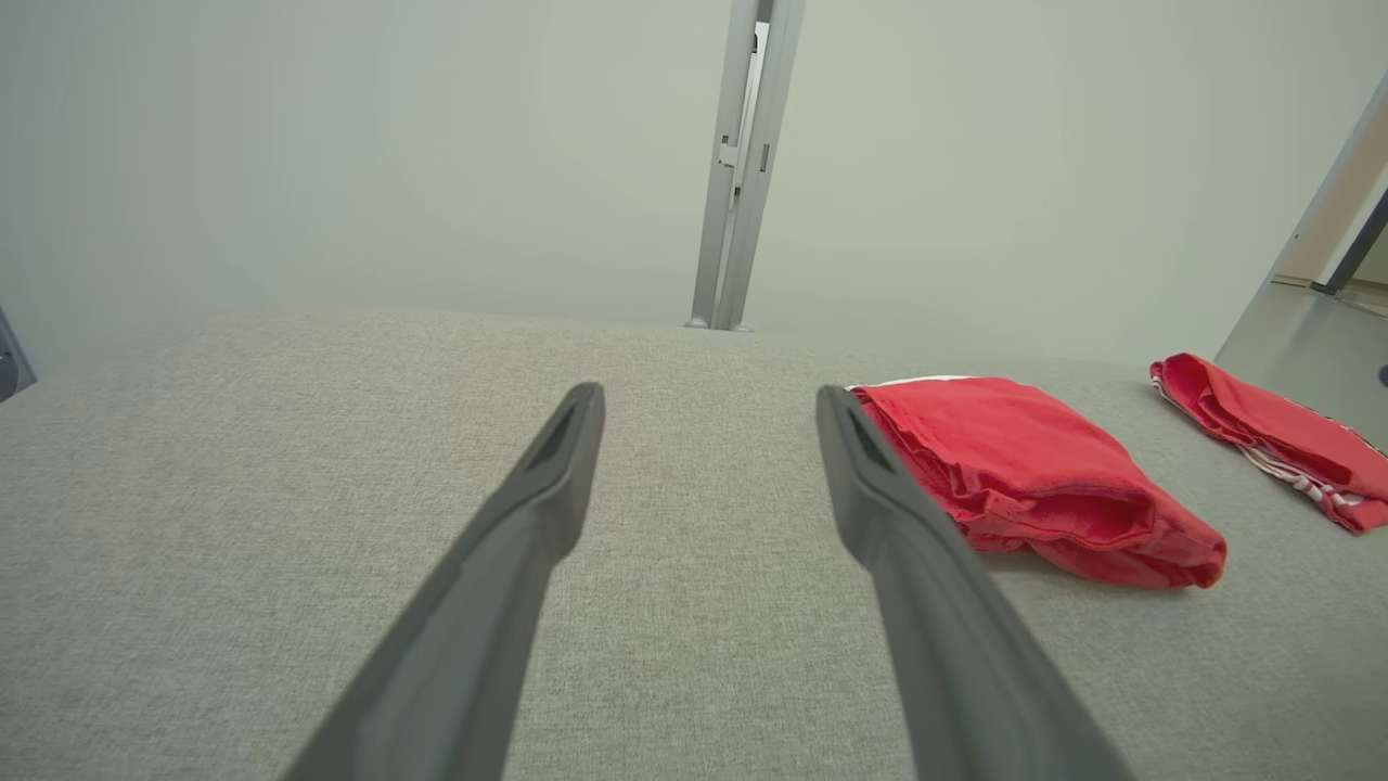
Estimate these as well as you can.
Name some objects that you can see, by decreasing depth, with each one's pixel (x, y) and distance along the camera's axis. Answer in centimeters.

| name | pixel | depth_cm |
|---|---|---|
| metal post | [763, 152] | 70.1 |
| metal post | [741, 34] | 63.9 |
| red folded cloth | [1014, 466] | 25.1 |

